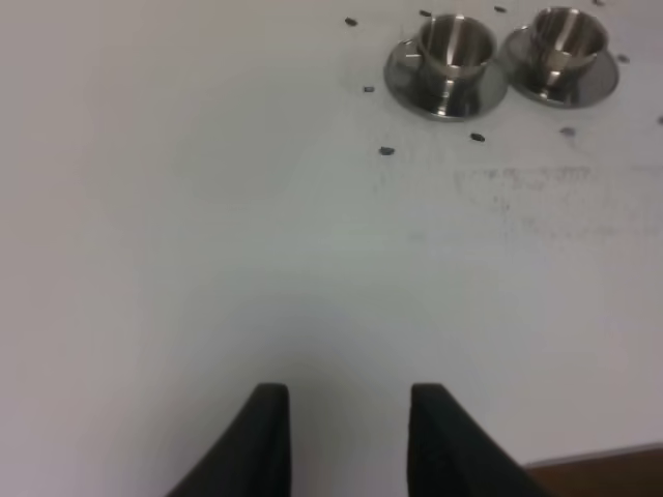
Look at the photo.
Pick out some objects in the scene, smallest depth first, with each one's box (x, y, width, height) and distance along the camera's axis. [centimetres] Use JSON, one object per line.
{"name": "metal saucer", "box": [384, 40, 125, 81], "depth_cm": 48.8}
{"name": "metal cup", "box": [417, 14, 79, 83], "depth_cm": 49.1}
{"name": "metal cup", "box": [528, 7, 80, 82], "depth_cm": 49.9}
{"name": "metal saucer", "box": [498, 26, 121, 83], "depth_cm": 50.7}

